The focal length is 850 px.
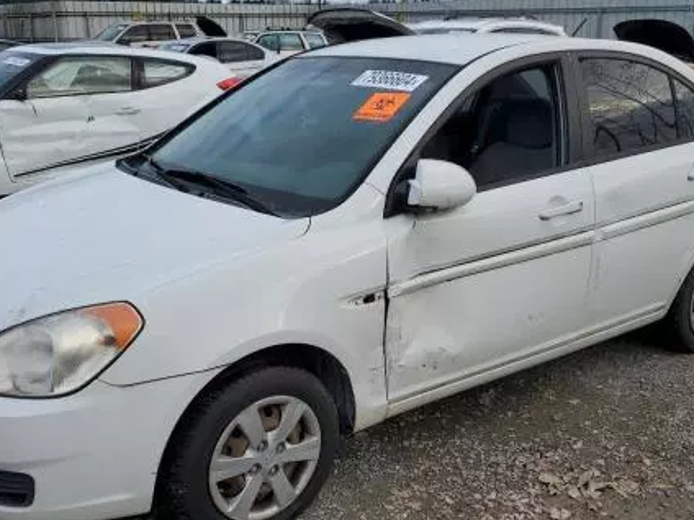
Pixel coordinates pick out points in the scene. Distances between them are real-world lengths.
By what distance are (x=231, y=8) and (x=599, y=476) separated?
28735mm

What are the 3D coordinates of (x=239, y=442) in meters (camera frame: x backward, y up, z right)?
(-2.76, -0.60, -0.35)

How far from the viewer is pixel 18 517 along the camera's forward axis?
2.51m

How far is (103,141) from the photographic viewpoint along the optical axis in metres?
7.75

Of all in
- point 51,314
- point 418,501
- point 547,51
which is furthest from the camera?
point 547,51

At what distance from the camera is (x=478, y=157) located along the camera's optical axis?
345 cm

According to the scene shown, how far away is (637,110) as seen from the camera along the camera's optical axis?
160 inches

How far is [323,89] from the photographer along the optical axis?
12.1 feet

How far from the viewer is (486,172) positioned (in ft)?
11.3

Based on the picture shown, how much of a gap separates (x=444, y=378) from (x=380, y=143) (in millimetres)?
943

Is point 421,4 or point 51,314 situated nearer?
point 51,314

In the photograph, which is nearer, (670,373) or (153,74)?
(670,373)

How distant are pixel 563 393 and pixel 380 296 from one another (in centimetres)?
154

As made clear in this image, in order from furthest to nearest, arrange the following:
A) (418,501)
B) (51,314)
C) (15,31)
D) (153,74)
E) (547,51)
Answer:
(15,31) > (153,74) > (547,51) > (418,501) > (51,314)

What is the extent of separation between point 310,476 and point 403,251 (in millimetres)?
872

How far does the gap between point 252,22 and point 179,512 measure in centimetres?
2871

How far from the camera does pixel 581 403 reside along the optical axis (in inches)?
158

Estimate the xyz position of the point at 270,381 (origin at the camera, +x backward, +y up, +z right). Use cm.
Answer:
(-274, -40, -25)

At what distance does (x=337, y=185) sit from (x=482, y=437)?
1.33 metres

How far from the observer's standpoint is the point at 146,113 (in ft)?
26.1

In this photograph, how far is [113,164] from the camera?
3909mm

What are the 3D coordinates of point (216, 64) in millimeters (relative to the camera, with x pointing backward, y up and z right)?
(-8887, 2014, -1345)

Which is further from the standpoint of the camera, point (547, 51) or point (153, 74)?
point (153, 74)
